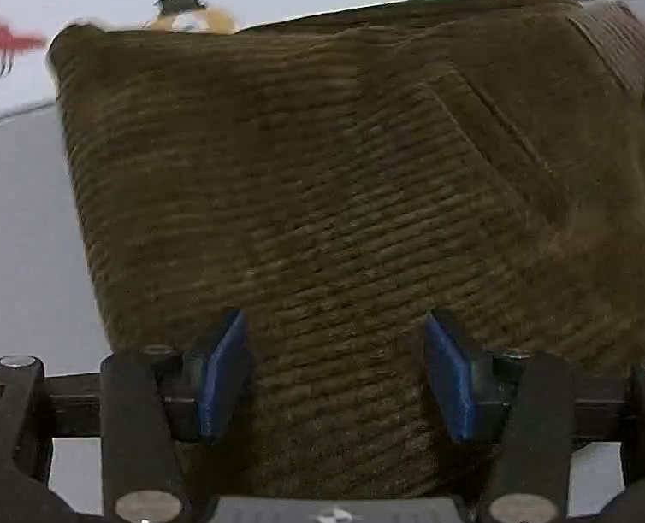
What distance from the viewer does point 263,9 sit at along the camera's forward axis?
413 mm

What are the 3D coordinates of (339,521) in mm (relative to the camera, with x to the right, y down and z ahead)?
(2, 28, 64)

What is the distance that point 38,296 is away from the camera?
263 mm

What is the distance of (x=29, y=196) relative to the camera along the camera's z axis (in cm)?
29.7

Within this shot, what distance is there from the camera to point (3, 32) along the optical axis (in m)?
0.38

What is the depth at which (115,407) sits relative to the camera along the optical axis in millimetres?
86

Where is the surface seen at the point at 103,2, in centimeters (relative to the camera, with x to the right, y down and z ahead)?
(-15.9, -18.0, 40.8)

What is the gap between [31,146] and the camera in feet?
1.04

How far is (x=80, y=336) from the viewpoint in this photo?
0.25 meters

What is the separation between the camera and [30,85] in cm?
35.1

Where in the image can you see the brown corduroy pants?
(383,179)
